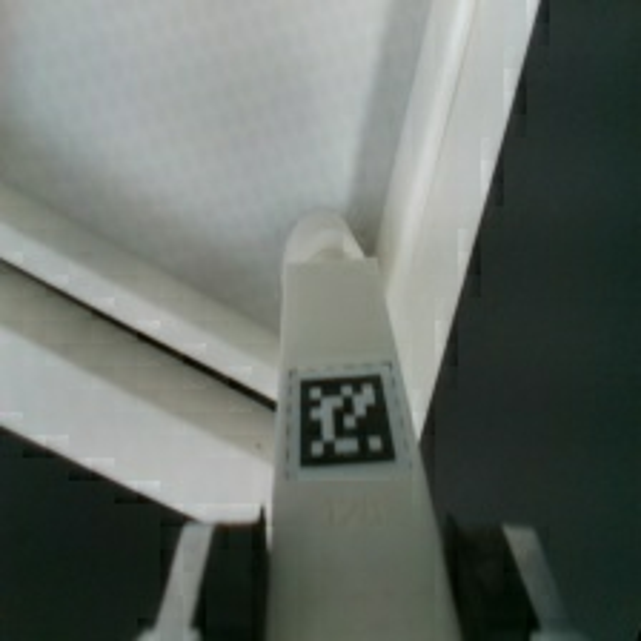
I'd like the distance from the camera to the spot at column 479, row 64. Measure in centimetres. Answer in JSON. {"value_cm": 16.0}
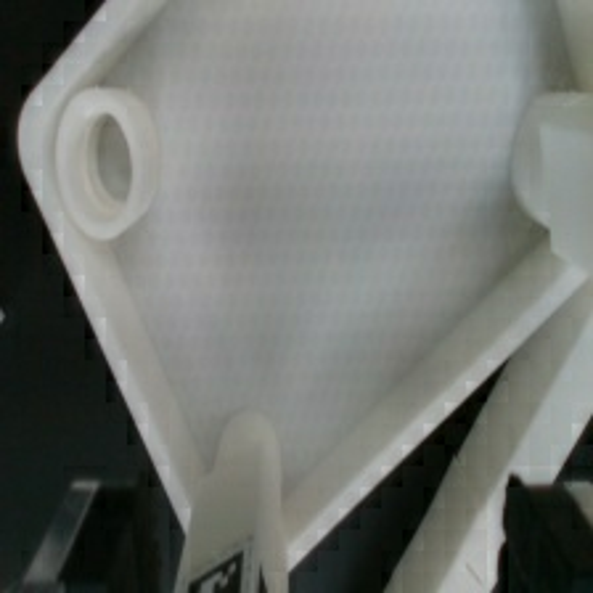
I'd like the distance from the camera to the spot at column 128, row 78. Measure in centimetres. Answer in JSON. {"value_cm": 18.9}
